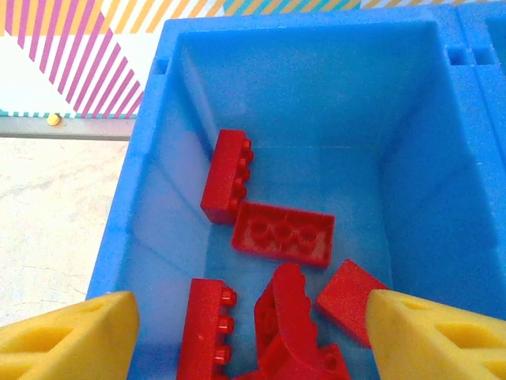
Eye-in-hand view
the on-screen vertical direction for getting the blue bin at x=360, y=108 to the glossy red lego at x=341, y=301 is down
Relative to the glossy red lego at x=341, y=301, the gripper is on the left.
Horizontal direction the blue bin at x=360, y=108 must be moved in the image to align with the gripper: left.
